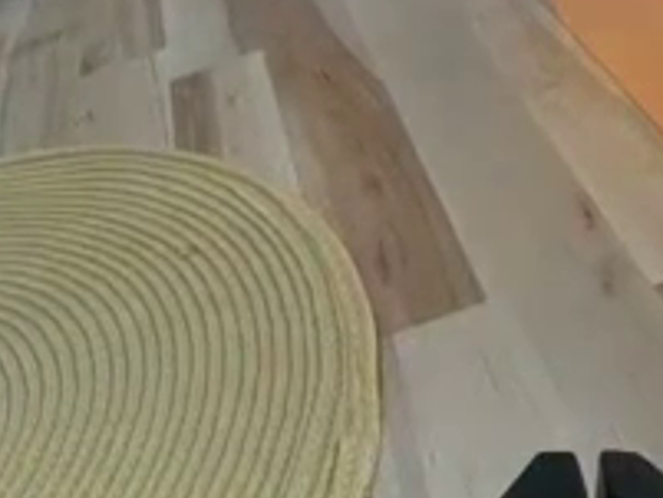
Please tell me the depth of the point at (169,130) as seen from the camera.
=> Approx. 18.2 inches.
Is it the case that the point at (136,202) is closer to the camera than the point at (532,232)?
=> No.
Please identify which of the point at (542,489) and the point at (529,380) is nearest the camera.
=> The point at (542,489).
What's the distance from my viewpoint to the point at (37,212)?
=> Approx. 17.2 inches.
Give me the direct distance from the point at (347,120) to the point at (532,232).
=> Approx. 4.7 inches.
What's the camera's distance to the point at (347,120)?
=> Approx. 16.7 inches.
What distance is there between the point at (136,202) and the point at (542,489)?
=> Approx. 13.3 inches.
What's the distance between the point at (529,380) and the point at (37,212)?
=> Approx. 9.2 inches.
